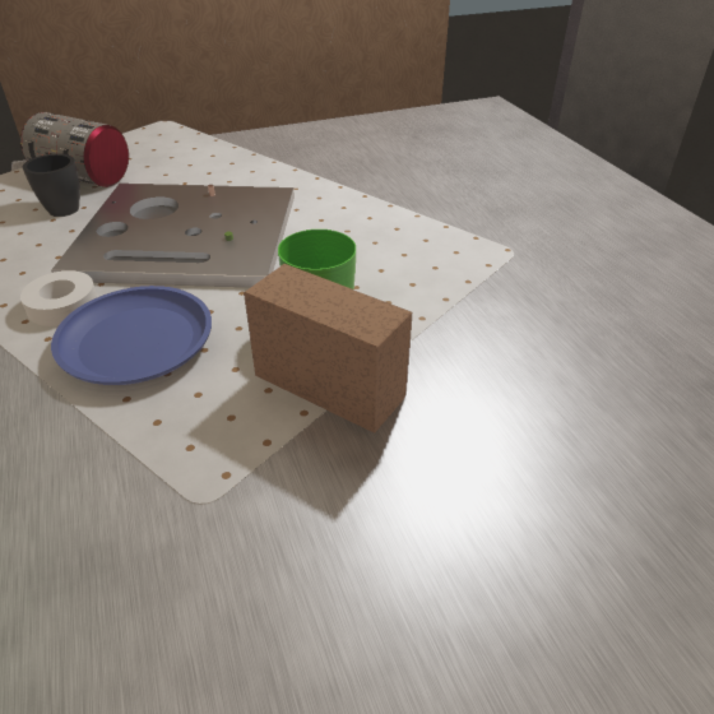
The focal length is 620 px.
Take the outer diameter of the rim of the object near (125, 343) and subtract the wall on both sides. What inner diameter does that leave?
Approx. 0.12 m.

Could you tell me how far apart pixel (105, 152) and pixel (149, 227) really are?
Approx. 0.15 m.

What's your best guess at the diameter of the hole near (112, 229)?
Approx. 0.03 m.

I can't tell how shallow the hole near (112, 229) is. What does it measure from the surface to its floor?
Approx. 0.01 m.

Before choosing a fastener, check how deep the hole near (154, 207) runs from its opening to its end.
Approx. 0.01 m.

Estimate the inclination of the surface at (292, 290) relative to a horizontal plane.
Approx. 0 degrees.

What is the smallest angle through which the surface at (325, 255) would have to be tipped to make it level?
Approx. 86 degrees.

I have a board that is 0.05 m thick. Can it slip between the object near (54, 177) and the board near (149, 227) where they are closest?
No.

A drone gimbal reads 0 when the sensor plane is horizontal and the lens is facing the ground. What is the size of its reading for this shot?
Approx. 49 degrees.

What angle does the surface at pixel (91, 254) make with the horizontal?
Approx. 0 degrees.

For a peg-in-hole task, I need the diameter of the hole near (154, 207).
Approx. 0.05 m.

